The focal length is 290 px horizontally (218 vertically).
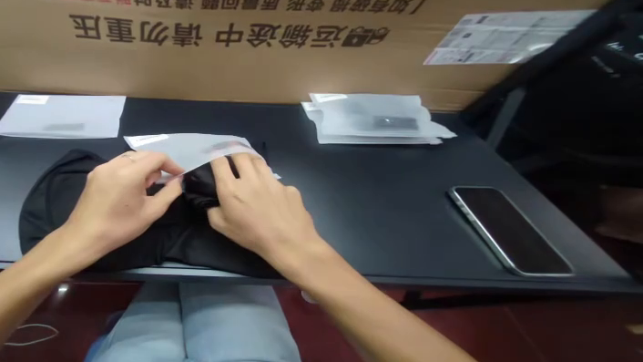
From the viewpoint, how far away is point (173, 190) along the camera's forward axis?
27.2cm

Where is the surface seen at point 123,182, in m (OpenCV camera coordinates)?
(-0.154, 0.006, 0.206)

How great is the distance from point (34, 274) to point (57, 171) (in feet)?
0.64

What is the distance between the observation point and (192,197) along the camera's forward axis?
11.74 inches

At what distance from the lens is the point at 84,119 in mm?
360

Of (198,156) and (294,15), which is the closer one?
(198,156)

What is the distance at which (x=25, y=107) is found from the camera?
325 mm

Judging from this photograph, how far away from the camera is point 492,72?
26.69 inches

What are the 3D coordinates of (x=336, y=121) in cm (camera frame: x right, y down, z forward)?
(2.5, -12.8, 53.0)

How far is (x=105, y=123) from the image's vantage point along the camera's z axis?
0.37m

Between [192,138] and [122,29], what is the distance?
0.759 feet

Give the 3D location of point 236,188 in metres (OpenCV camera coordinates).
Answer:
(-0.078, 0.011, 0.291)

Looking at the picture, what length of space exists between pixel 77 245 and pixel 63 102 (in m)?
0.37

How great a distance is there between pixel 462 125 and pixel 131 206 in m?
0.70

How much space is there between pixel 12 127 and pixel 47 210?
20.9 cm

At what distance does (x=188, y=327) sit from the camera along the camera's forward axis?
0.40m

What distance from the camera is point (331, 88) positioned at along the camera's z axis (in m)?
0.60

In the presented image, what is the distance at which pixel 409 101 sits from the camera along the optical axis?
638mm

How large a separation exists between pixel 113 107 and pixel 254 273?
0.40m
